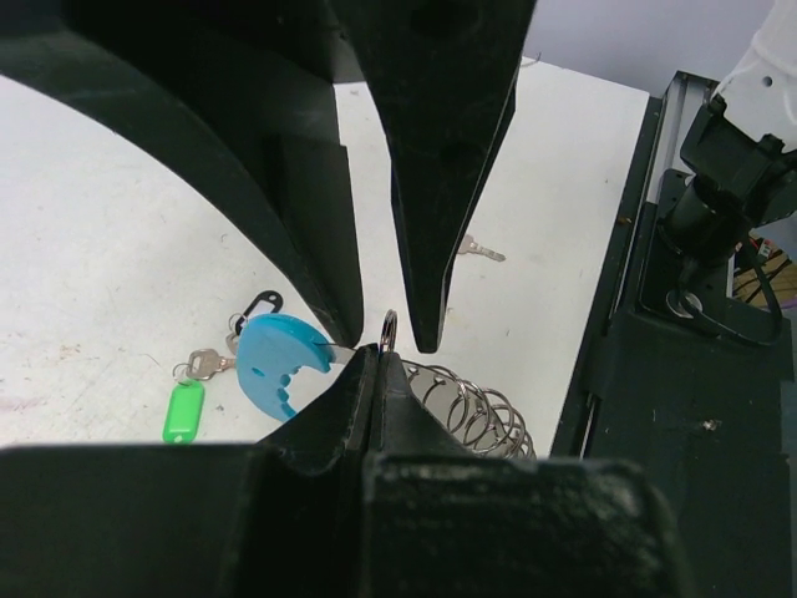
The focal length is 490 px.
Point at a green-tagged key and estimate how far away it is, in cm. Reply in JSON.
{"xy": [187, 401], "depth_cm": 34.2}
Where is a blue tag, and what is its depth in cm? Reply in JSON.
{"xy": [278, 343], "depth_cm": 16.0}
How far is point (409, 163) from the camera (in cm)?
8.8
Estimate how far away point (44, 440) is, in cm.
32.5
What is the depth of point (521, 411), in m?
0.357
